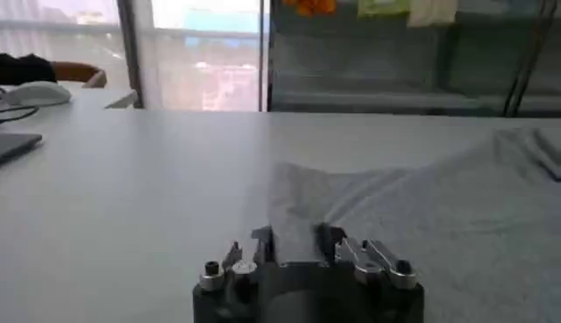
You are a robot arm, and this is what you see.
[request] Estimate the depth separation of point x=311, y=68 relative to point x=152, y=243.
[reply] Approx. 1.24 m
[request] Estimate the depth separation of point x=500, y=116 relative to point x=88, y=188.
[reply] Approx. 0.88 m
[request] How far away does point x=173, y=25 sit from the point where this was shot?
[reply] Approx. 1.52 m
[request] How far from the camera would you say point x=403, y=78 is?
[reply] Approx. 1.53 m
